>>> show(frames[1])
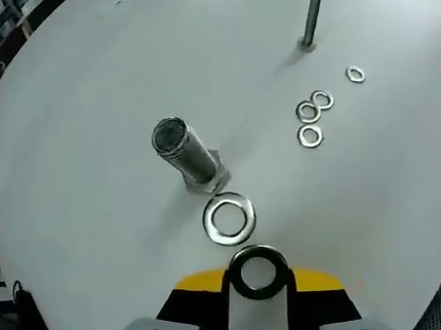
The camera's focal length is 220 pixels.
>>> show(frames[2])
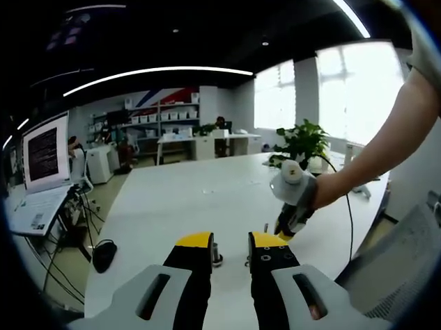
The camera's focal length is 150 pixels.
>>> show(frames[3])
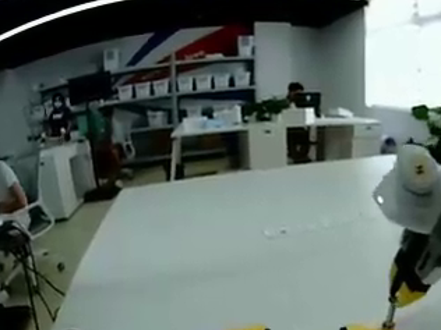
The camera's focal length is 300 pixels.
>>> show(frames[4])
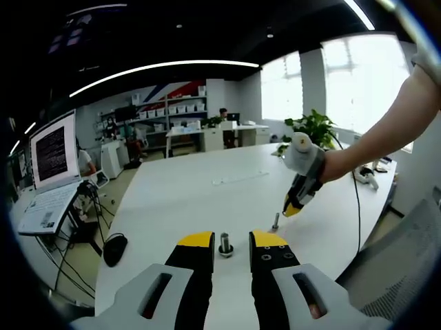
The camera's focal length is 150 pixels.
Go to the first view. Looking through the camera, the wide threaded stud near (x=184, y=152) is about 9.8 cm away.
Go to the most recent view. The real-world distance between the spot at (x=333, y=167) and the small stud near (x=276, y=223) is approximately 21.8 cm.
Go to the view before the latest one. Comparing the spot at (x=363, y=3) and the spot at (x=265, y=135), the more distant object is the spot at (x=363, y=3).
